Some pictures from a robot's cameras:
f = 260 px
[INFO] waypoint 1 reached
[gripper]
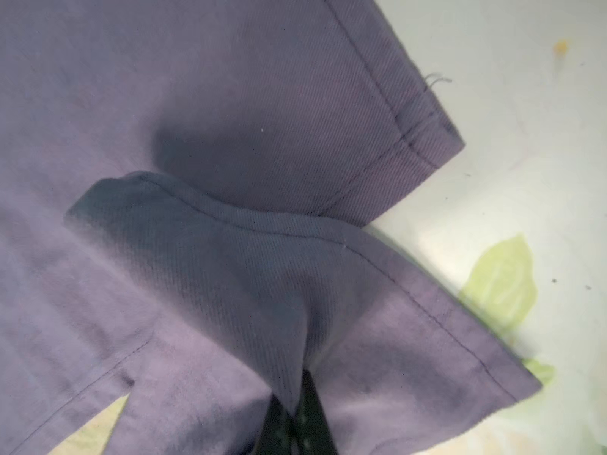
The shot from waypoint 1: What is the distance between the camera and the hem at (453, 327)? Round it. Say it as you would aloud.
Five inches
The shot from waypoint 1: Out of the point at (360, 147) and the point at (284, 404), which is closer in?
The point at (284, 404)
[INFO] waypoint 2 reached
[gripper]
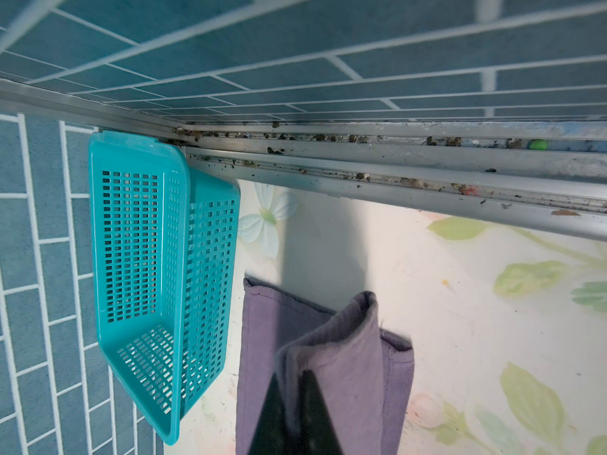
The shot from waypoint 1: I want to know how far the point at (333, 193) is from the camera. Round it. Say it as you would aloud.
Five inches
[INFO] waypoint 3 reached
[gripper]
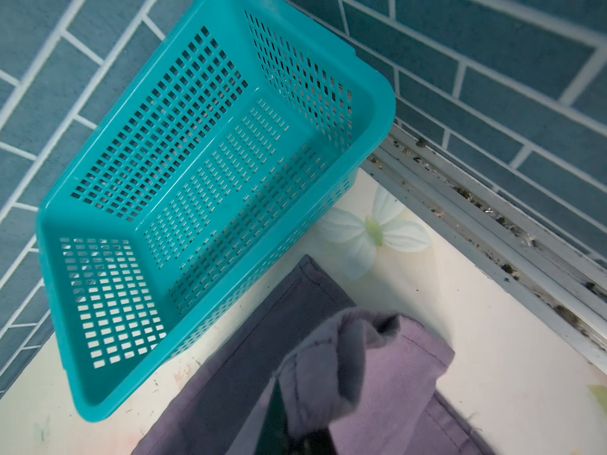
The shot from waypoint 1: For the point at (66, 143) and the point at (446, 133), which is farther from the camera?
The point at (66, 143)
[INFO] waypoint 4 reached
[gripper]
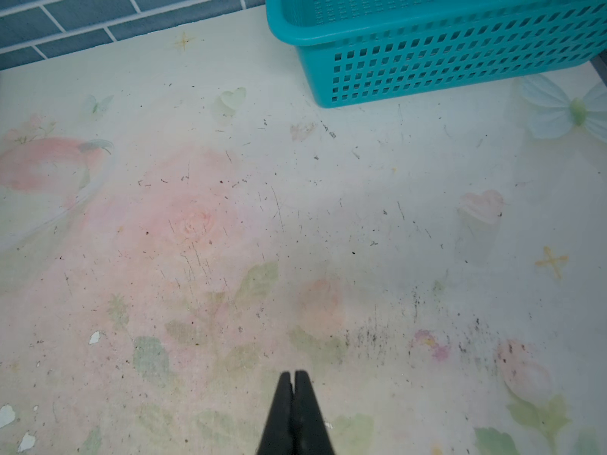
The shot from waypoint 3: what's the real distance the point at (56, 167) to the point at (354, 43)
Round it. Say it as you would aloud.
Fourteen inches
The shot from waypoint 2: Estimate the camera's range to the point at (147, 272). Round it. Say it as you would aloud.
Eighteen inches
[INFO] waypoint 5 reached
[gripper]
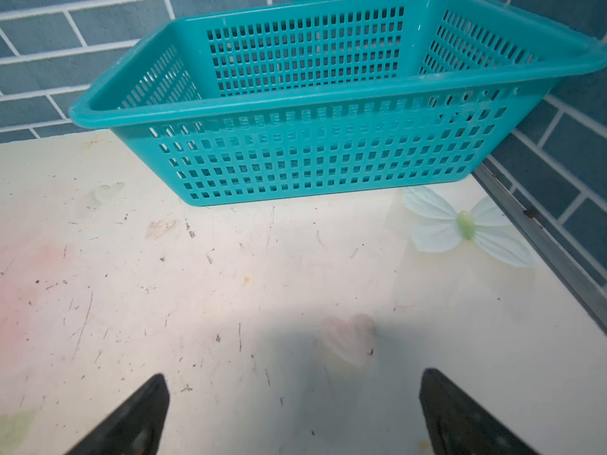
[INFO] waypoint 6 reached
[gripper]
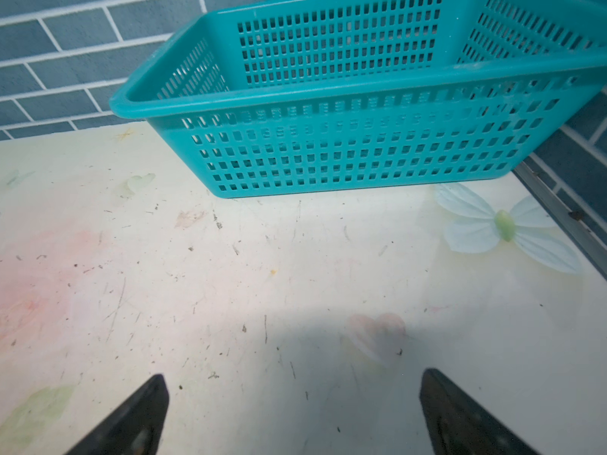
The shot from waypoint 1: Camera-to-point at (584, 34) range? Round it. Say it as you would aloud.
Four inches
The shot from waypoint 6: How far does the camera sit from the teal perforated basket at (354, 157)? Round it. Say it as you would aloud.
Eight inches
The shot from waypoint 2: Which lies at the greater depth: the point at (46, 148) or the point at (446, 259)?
The point at (46, 148)
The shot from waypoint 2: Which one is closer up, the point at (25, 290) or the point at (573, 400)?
The point at (573, 400)
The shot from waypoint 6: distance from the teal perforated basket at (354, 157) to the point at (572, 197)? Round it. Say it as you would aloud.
Ten inches
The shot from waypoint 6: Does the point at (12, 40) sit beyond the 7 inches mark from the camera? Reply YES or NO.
YES
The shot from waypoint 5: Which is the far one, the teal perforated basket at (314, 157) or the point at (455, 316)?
The teal perforated basket at (314, 157)
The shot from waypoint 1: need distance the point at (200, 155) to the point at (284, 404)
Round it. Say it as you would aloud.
Four inches
